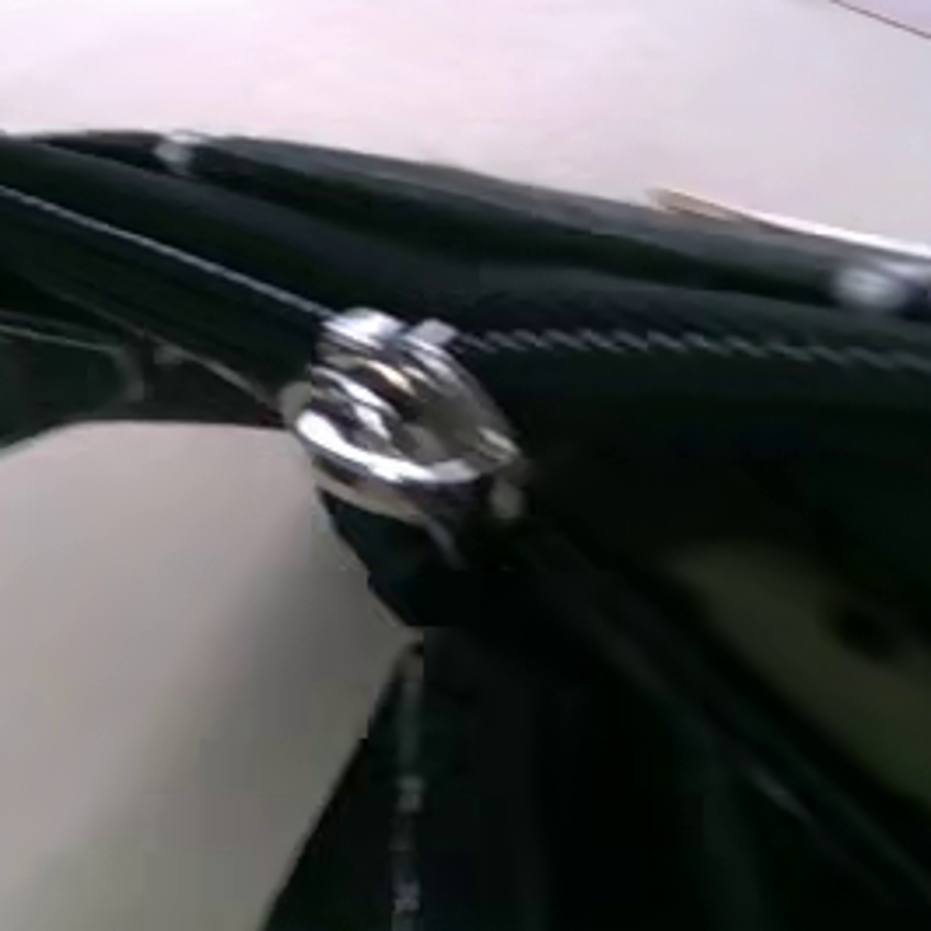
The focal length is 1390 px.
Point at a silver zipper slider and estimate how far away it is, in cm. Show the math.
Location: (404, 442)
Endpoints: (337, 320), (461, 535)
Span in pixels = sqrt((461 - 337)**2 + (535 - 320)**2) = 248 px
Physical span ~ 1.4 cm
Depth = focal length * physical span / span in pixels = 1390 * 1.4 / 248 = 7.8 cm
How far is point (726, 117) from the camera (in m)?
0.192
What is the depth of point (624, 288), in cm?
7.3
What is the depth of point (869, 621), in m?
0.069
